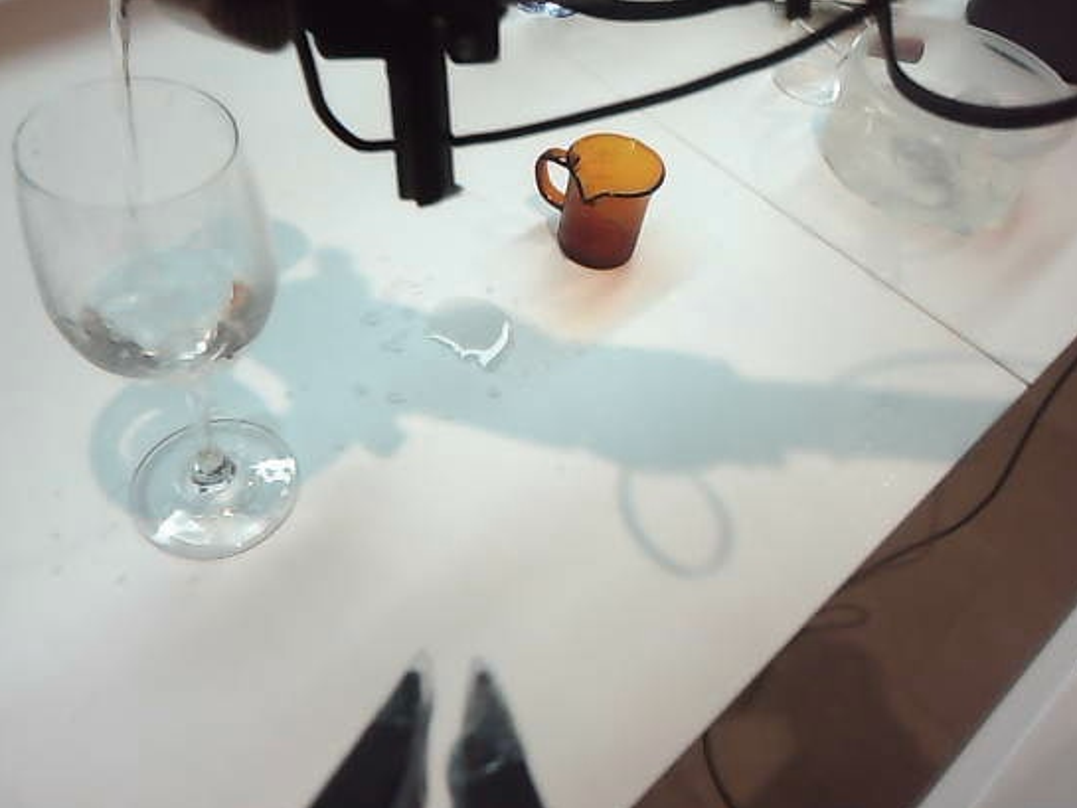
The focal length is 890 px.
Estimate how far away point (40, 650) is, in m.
0.367
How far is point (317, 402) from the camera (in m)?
0.461
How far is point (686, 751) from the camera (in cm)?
39.6
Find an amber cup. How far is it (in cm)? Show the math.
Position in the image: (617, 170)
Endpoints: (586, 136), (629, 257)
Span in the image = √((629 - 586)² + (257 - 136)²) = 128 px
True span ≈ 7.7 cm
Depth = focal length · true span / span in the image = 890 · 7.7 / 128 = 53.5 cm
